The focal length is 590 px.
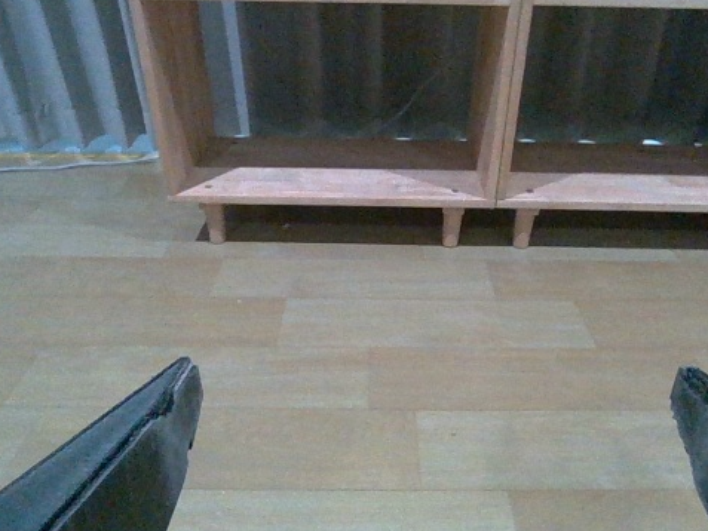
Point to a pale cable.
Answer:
[34, 168]

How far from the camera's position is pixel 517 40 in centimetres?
91.5

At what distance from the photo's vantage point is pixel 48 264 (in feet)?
3.596

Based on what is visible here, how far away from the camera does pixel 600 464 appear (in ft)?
2.358

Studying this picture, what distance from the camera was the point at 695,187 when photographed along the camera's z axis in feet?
3.697

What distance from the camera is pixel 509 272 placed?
1078mm

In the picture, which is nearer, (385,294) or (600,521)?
(600,521)

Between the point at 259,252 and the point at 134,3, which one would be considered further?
the point at 259,252

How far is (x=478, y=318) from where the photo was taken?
3.172 feet

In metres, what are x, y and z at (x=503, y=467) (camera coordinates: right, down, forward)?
(0.184, 0.248, 0.718)

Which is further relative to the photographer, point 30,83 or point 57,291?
point 30,83

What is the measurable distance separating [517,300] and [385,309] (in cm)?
22.8

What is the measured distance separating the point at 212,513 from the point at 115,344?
357 mm

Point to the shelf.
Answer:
[509,45]

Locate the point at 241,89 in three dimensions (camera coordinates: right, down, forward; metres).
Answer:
(-0.248, -0.388, 1.315)

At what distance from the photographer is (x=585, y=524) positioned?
650 millimetres

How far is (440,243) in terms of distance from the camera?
45.78 inches

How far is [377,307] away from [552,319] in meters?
0.289

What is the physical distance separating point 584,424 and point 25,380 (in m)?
0.776
